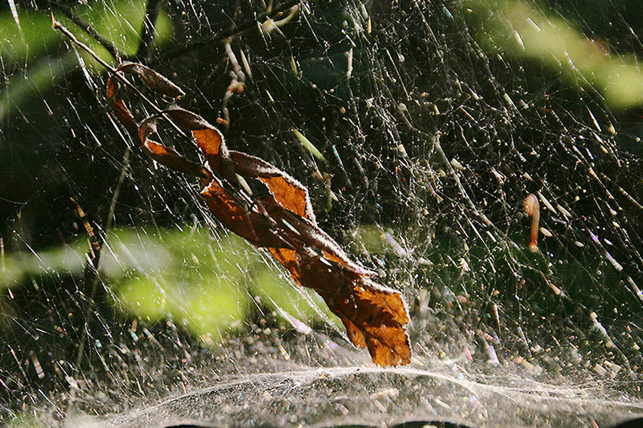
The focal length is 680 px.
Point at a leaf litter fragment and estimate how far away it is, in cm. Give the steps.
Pixel: (272, 221)
Edges: (116, 71), (410, 352)
Size in pixels = sqrt((410 - 116)^2 + (352 - 71)^2) = 407 px
Actual size: about 7.5 cm
Distance from the camera = focal length * actual size / size in pixels = 680 * 7.5 / 407 = 12.5 cm
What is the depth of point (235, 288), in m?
0.129
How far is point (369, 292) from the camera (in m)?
0.123
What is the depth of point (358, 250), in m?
0.126
